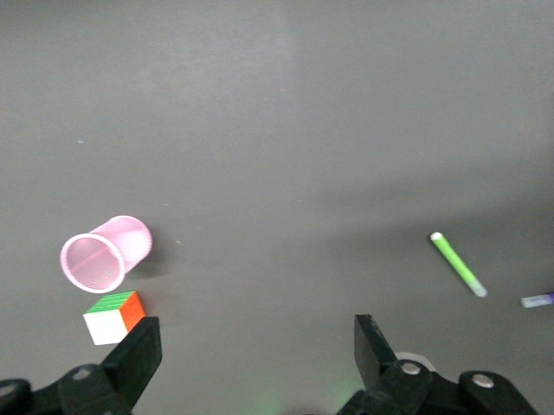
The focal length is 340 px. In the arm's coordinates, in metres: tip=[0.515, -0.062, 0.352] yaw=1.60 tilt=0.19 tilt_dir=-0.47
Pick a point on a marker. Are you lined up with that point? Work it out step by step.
Marker: at (441, 242)
Where the gripper would land: (293, 193)
Error right in the image: about 0.223 m
Error up in the image: about -0.076 m
Image right, in the arm's axes = (cos(yaw), sin(yaw)) = (cos(1.60), sin(1.60)) = (-0.029, 1.000)
Image up, in the arm's axes = (-sin(yaw), cos(yaw)) = (-1.000, -0.029)
Move = error right * image right + error up * image up = 0.223 * (-0.029, 1.000) + (-0.076) * (-1.000, -0.029) = (0.070, 0.225) m
Target = tip + move = (0.515, -0.062) + (0.070, 0.225) = (0.585, 0.163) m
Distance to move = sqrt(0.070^2 + 0.225^2) = 0.236 m
Lined up (within 0.02 m)? 0.236 >= 0.02, so no
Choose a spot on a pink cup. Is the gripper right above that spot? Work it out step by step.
Pink cup: at (97, 258)
Where the gripper would land: (293, 193)
Error right in the image: about -0.303 m
Error up in the image: about -0.093 m
Image right, in the arm's axes = (cos(yaw), sin(yaw)) = (cos(1.60), sin(1.60)) = (-0.029, 1.000)
Image up, in the arm's axes = (-sin(yaw), cos(yaw)) = (-1.000, -0.029)
Move = error right * image right + error up * image up = -0.303 * (-0.029, 1.000) + (-0.093) * (-1.000, -0.029) = (0.102, -0.300) m
Target = tip + move = (0.515, -0.062) + (0.102, -0.300) = (0.617, -0.362) m
Distance to move = sqrt(0.102^2 + (-0.300)^2) = 0.317 m
Lined up (within 0.02 m)? 0.317 >= 0.02, so no
